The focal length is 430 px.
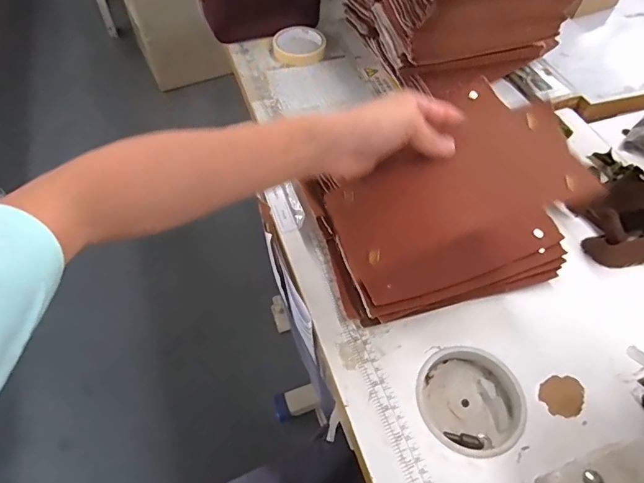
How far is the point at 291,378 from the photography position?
1.06 meters

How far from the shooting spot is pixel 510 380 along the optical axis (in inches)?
17.96

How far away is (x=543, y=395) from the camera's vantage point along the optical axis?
0.45 metres

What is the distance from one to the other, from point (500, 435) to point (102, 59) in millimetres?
1996

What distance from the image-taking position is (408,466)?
1.335 ft

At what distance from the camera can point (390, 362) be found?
461mm

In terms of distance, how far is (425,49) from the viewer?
59.7 cm

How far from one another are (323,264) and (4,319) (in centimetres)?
33.1

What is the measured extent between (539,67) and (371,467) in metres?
0.66

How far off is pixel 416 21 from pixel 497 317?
393mm

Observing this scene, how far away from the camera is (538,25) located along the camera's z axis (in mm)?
630

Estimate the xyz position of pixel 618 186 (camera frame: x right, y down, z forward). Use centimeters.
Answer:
(38.1, -7.1, 55.8)

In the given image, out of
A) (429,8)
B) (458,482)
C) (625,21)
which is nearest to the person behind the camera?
(458,482)

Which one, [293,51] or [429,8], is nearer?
[429,8]

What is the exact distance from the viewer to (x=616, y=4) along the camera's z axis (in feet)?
2.77

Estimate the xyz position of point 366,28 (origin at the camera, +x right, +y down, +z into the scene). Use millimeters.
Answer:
(74, -355, 722)

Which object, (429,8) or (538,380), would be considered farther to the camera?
(429,8)

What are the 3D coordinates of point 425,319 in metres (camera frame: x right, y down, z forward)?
(0.117, 0.088, 0.489)

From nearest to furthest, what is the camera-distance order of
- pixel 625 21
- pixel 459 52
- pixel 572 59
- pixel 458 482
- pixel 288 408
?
1. pixel 458 482
2. pixel 459 52
3. pixel 572 59
4. pixel 625 21
5. pixel 288 408

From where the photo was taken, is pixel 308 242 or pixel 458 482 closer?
pixel 458 482

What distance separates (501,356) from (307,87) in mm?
489

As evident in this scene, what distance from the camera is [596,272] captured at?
52.3cm

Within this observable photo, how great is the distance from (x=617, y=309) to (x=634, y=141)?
28.2 cm
